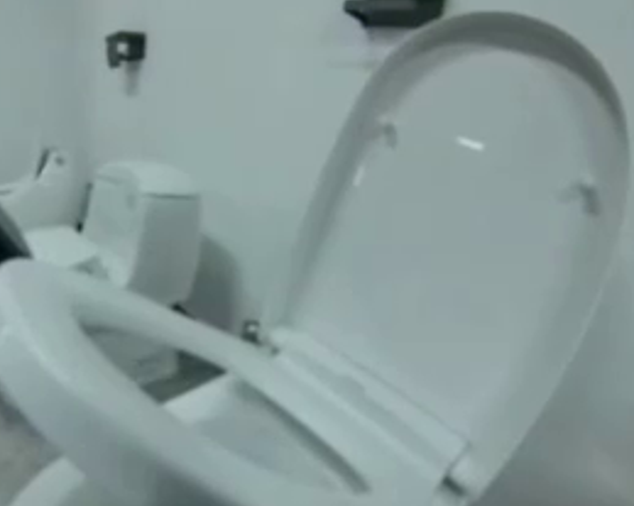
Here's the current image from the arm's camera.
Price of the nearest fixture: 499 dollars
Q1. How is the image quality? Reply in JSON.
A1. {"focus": "soft, slightly blurry", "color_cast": "cool, greenish grey"}

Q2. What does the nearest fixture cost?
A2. 499 dollars

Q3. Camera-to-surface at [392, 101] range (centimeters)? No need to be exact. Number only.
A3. 52

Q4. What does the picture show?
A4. A close view of a white toilet with its lid up and its seat partly raised, with more white toilet fixtures along the wall behind it.

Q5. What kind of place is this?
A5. It looks like a room with pale walls and several bathroom fixtures, such as a restroom or showroom.

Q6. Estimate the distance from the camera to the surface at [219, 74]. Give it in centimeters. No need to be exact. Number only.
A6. 105

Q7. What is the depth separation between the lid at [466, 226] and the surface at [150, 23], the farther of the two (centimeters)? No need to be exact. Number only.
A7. 80

